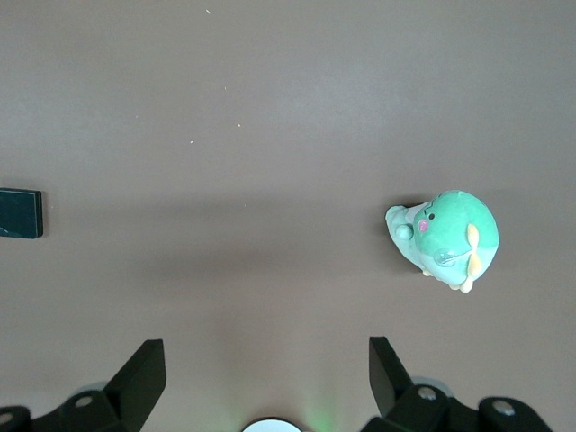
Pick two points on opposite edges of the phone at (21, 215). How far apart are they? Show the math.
Physical span ≈ 8.4 cm
Edge pixels: (21, 190), (21, 238)
Span in pixels = 238 − 190 = 48 px
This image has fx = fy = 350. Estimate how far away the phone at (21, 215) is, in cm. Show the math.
Distance from the camera = focal length × physical span ÷ span in pixels = 350 × 8.4 ÷ 48 = 61.2 cm
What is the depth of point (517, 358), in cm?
64.9
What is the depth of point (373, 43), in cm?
54.0
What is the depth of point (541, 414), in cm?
67.2
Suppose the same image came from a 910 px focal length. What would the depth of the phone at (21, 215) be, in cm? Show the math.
Distance from the camera = focal length × physical span ÷ span in pixels = 910 × 8.4 ÷ 48 = 159.2 cm
